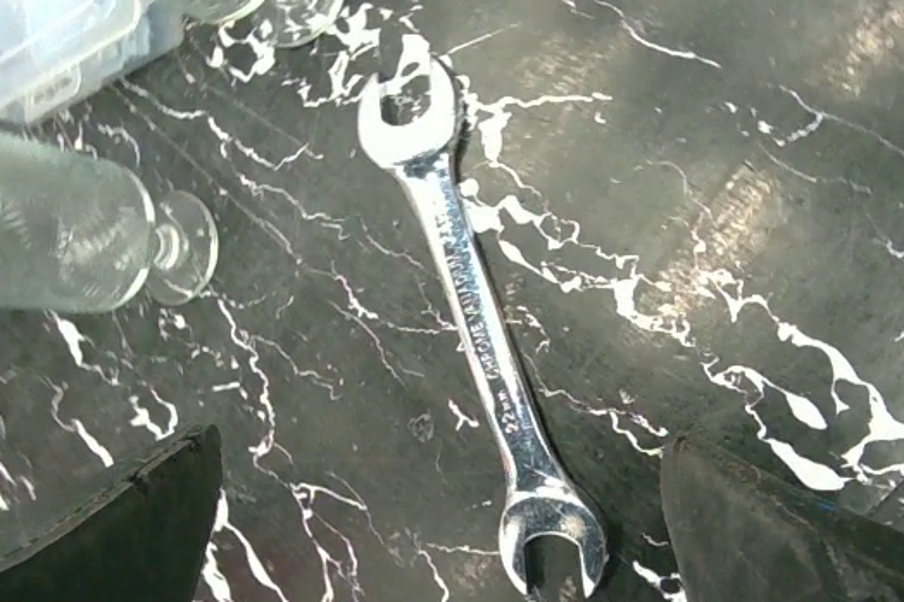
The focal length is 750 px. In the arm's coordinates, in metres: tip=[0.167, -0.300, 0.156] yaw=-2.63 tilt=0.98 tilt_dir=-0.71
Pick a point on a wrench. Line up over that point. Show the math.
Wrench: at (546, 506)
Where the gripper would land: (614, 414)
Error right in the image ≈ -0.024 m
Error up in the image ≈ -0.035 m
Image right, in the arm's axes = (cos(yaw), sin(yaw)) = (cos(-2.63), sin(-2.63)) = (-0.872, -0.490)
Image up, in the arm's axes = (-sin(yaw), cos(yaw)) = (0.490, -0.872)
Move = error right * image right + error up * image up = -0.024 * (-0.872, -0.490) + (-0.035) * (0.490, -0.872) = (0.004, 0.042) m
Target = tip + move = (0.167, -0.300) + (0.004, 0.042) = (0.171, -0.258) m
Length of the move = sqrt(0.004^2 + 0.042^2) = 0.042 m
Already lined up (within 0.02 m)? 0.042 >= 0.02, so no
